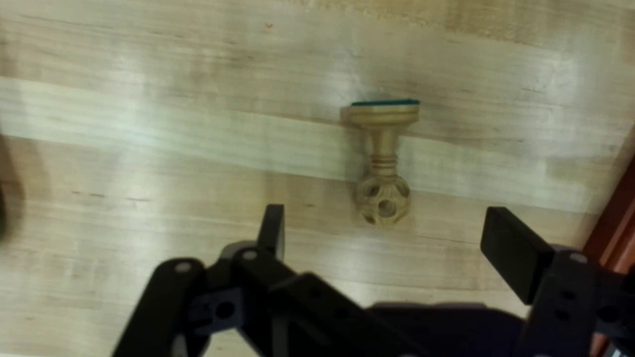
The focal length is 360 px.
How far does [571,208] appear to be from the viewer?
191mm

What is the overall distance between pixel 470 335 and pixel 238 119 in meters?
0.129

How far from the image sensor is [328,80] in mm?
171

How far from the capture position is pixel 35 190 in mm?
167

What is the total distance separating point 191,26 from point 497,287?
0.654ft

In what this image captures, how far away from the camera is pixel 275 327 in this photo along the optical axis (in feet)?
0.313

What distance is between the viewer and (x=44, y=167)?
166 mm

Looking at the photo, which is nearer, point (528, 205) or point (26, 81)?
point (26, 81)

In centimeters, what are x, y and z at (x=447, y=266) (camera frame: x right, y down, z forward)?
(6.7, 4.5, 18.9)

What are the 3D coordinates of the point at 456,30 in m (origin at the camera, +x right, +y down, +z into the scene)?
(0.066, -0.070, 0.173)

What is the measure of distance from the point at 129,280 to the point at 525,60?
0.221 metres

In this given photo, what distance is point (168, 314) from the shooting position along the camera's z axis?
87mm

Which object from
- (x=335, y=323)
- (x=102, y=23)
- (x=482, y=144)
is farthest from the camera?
(x=482, y=144)

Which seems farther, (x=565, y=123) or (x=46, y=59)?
(x=565, y=123)

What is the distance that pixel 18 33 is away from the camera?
0.518 ft

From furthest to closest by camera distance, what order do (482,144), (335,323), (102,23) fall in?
(482,144) → (102,23) → (335,323)

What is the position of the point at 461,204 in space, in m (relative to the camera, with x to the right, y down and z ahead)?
(0.073, 0.013, 0.185)

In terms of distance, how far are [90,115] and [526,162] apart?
0.211 m

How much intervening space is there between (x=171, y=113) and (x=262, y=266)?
96mm

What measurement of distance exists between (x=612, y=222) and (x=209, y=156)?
0.204m

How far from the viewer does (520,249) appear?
132 millimetres

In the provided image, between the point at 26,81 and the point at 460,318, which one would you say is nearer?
the point at 460,318

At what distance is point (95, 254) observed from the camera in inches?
6.85
